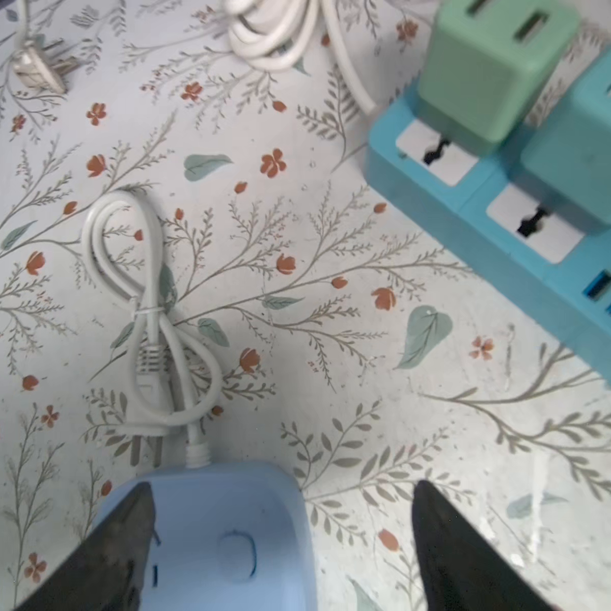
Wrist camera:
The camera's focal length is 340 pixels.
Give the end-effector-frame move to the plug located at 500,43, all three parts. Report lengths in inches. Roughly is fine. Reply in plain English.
The three-part move needed to put the fingertips on the plug located at 500,43 is 3 inches to the right, 4 inches up and 3 inches forward.

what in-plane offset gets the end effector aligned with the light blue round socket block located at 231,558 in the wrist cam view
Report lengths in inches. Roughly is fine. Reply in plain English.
The lateral and vertical move bringing the gripper in line with the light blue round socket block located at 231,558 is 1 inch to the left and 2 inches down.

